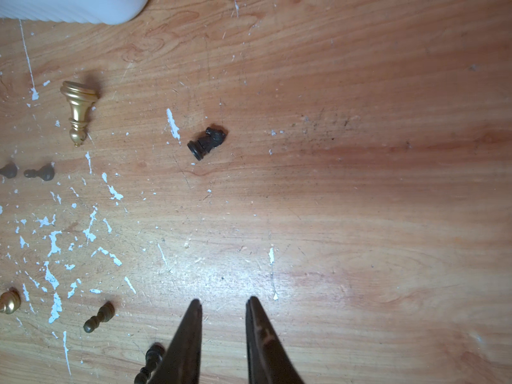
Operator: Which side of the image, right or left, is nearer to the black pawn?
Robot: Left.
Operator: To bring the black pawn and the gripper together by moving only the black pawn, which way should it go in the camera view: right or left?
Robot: Right.
